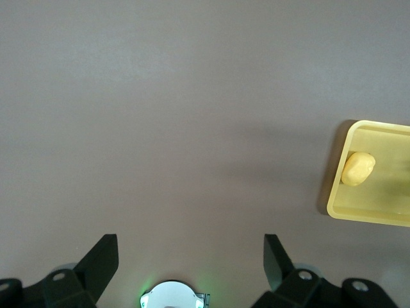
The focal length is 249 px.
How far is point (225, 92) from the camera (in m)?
0.59
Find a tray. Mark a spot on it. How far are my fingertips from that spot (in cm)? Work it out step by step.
Where the fingertips would meet: at (191, 250), depth ≈ 16.4 cm
Tray: at (378, 208), depth ≈ 67.1 cm
Forward = object depth - fingertip depth = 67.1 - 16.4 = 50.7 cm
Right of the fingertips ≈ 47.8 cm
Down from the fingertips ≈ 8.0 cm
Distance = √(forward² + right² + down²) = √(50.7² + 47.8² + 8.0²) = 70.1 cm
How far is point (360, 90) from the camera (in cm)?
59.3
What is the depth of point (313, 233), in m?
0.69
